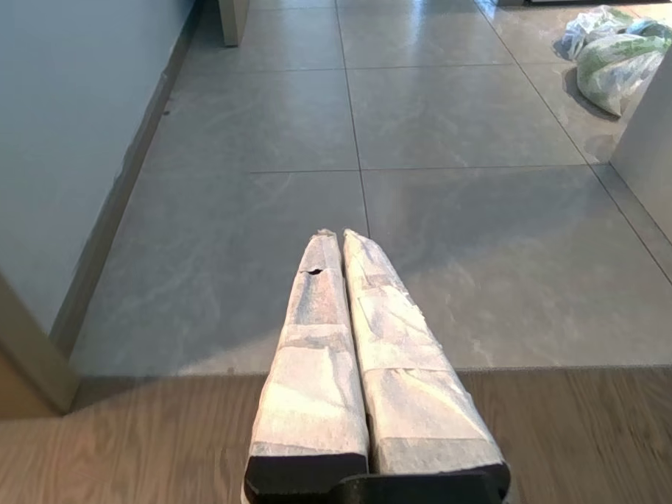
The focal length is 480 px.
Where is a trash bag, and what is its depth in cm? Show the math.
Pixel: (619, 61)
Edge pixels: (593, 101), (634, 35)
Size in pixels = sqrt((634 - 593)**2 + (101 - 35)**2) = 78 px
Actual size ~ 24.4 cm
Distance = focal length * actual size / size in pixels = 480 * 24.4 / 78 = 150.2 cm
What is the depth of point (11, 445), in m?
0.801
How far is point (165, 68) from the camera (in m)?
1.587
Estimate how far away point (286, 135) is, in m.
1.419
